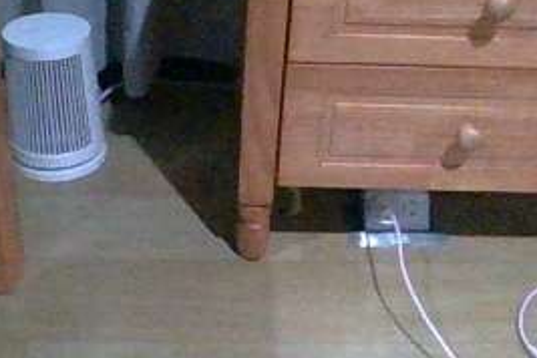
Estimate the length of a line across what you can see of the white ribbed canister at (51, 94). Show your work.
Actual span ≈ 21.7 cm
Edges: (40, 15), (63, 179)
Span in pixels = √((63 - 40)² + (179 - 15)²) = 166 px
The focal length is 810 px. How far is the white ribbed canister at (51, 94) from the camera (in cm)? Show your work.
Distance = focal length · actual span / span in pixels = 810 · 21.7 / 166 = 105.9 cm
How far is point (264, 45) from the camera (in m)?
0.786
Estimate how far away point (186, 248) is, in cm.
95.2
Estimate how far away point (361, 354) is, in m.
0.810
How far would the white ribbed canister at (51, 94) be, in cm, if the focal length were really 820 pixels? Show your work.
Distance = focal length · actual span / span in pixels = 820 · 21.7 / 166 = 107.2 cm
